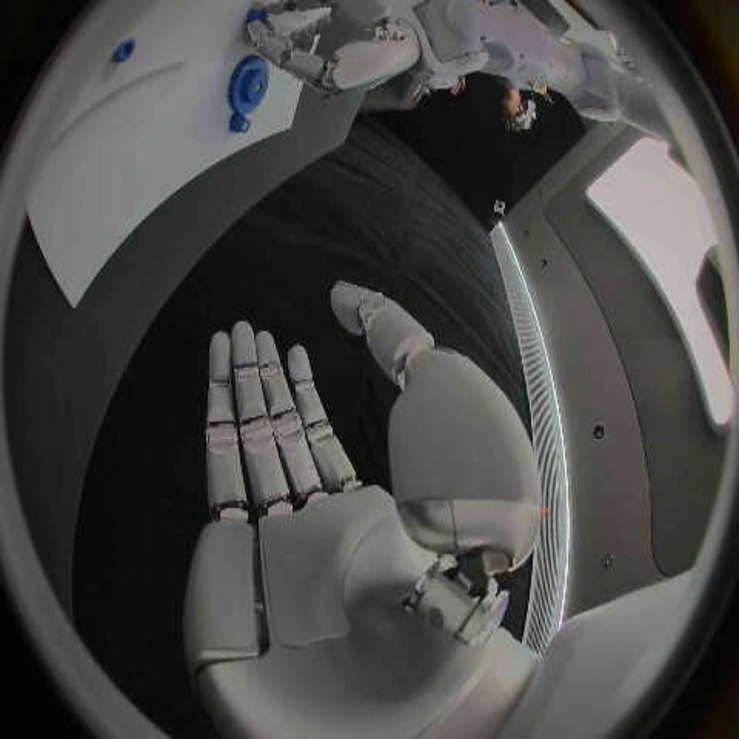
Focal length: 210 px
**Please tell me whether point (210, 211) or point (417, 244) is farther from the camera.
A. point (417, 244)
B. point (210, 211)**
A.

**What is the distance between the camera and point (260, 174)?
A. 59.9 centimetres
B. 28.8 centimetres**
B.

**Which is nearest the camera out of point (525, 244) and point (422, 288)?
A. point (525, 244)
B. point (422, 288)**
B.

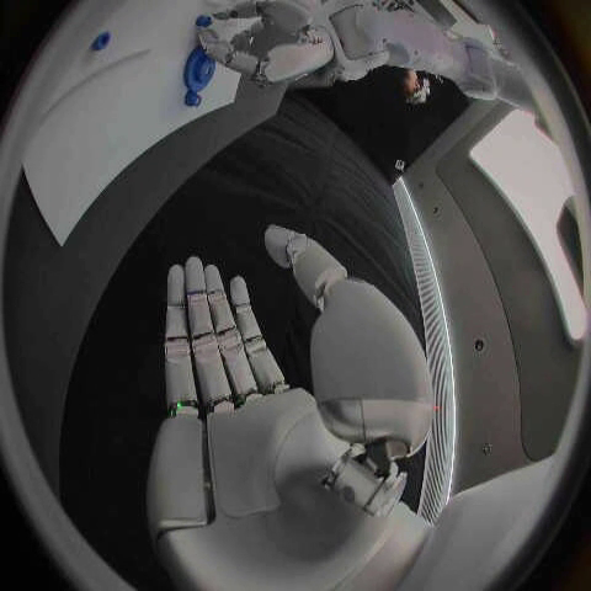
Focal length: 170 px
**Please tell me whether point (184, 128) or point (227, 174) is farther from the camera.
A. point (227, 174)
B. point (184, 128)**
A.

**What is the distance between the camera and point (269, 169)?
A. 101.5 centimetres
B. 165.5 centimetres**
A.

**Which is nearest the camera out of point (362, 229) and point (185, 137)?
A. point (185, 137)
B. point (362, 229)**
A.

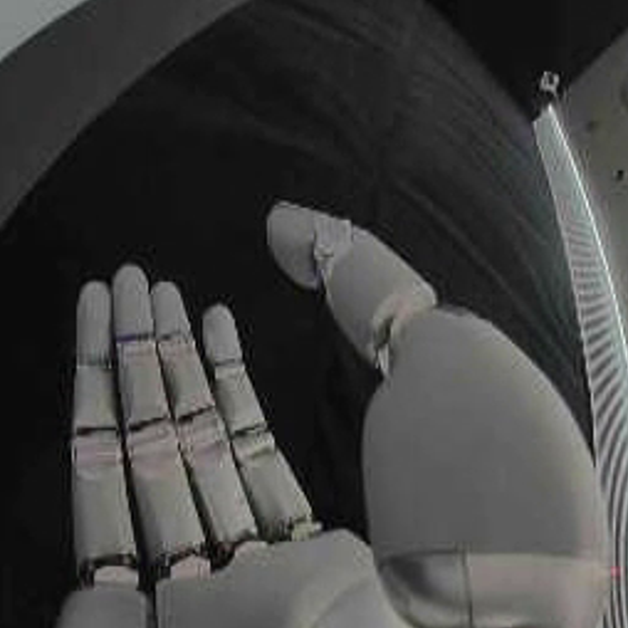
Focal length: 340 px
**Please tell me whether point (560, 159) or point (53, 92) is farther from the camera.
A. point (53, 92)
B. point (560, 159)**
B.

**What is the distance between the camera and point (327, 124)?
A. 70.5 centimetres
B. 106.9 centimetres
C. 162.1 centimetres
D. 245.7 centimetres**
B.

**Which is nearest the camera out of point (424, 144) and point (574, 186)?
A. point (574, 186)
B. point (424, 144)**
B.

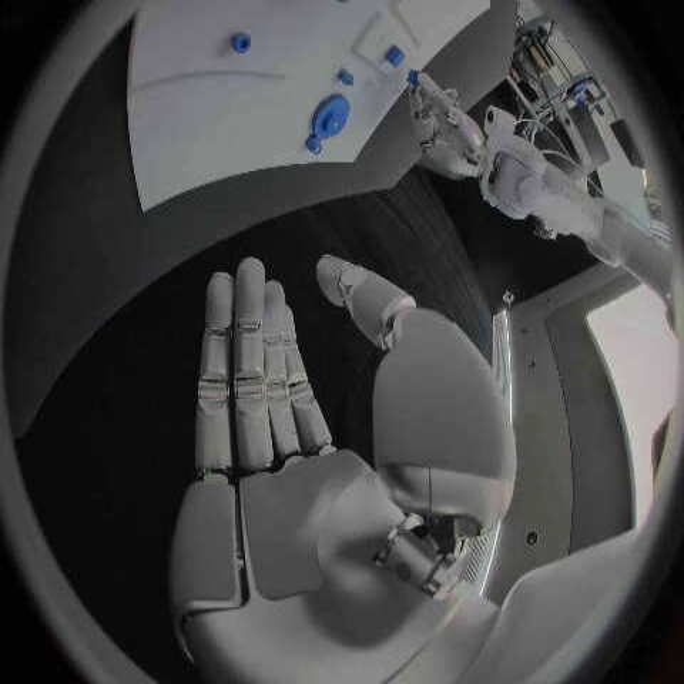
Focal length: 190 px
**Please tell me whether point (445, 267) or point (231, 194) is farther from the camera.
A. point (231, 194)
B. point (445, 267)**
B.

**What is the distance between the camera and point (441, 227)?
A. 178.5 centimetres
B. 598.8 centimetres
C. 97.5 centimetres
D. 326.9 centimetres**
A.

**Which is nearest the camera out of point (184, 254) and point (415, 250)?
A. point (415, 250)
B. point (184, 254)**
B.

